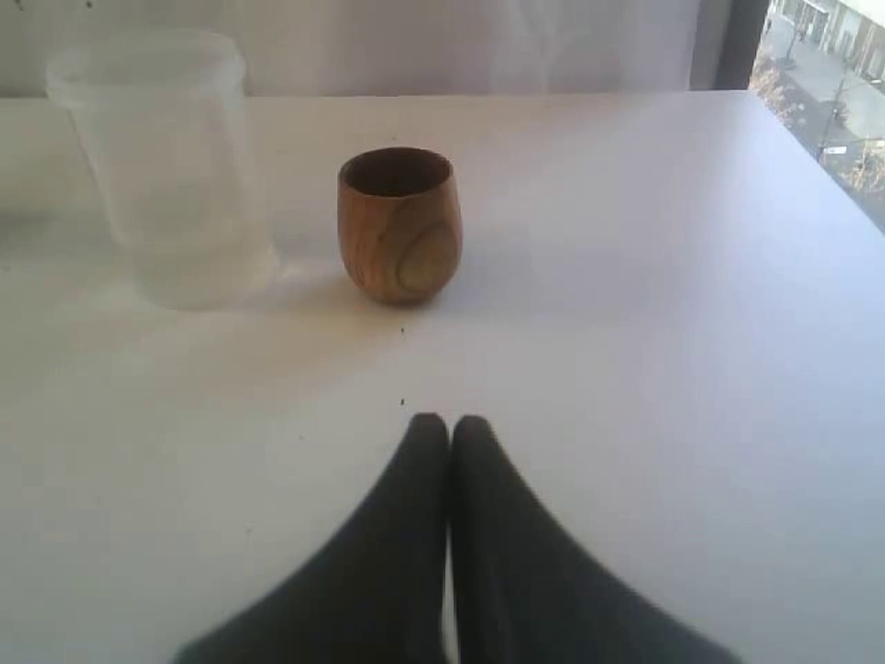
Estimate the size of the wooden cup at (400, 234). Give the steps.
Actual size ≈ 10.5 cm
Endpoints: (400, 147), (400, 306)
Size in pixels = 306 - 147 = 159 px
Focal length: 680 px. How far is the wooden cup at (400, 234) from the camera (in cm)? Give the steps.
Depth = focal length × actual size / size in pixels = 680 × 10.5 / 159 = 44.9 cm
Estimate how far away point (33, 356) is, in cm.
42.7
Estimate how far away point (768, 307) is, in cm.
45.2
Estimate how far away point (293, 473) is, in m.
0.348
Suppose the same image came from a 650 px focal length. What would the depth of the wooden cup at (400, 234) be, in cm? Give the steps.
Depth = focal length × actual size / size in pixels = 650 × 10.5 / 159 = 42.9 cm
